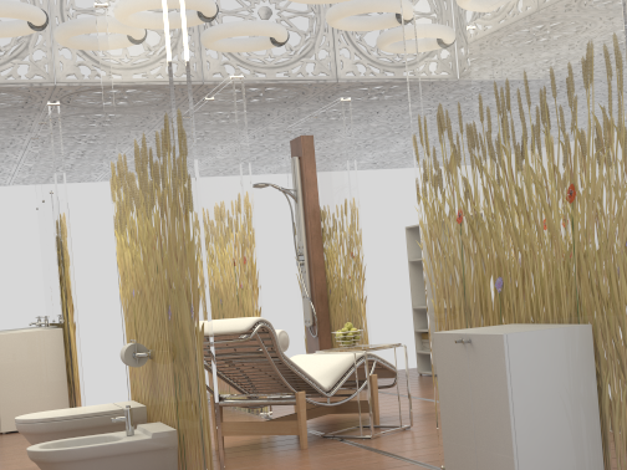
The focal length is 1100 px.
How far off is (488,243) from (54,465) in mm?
2055

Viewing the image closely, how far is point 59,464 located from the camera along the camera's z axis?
468 centimetres

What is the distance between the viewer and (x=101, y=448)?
4690mm

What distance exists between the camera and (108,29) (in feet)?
19.0

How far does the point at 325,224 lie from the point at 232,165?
2025mm

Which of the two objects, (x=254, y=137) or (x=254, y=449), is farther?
(x=254, y=137)

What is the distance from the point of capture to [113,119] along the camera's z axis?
19.2ft

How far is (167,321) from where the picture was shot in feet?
15.9

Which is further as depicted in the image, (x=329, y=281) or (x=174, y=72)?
(x=329, y=281)

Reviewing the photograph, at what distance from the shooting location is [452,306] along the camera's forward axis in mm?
5000

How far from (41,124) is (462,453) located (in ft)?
21.0

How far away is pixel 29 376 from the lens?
8.98 m

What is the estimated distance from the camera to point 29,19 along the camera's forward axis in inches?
314

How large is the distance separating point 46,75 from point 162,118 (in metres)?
5.00

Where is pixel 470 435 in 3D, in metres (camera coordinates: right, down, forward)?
(0.59, 0.75, 4.06)

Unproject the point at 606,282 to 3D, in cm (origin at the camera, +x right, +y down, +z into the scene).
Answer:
(102, 17, 379)

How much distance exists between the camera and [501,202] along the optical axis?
4487 mm

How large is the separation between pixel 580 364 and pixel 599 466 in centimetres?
37

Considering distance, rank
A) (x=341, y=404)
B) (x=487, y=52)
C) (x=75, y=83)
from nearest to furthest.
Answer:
(x=487, y=52) → (x=341, y=404) → (x=75, y=83)

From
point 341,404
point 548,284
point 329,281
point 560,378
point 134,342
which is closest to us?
point 560,378

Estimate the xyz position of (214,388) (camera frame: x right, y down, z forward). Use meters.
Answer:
(-0.39, 0.61, 4.41)

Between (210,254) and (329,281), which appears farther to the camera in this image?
(329,281)

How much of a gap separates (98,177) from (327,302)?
6.53m
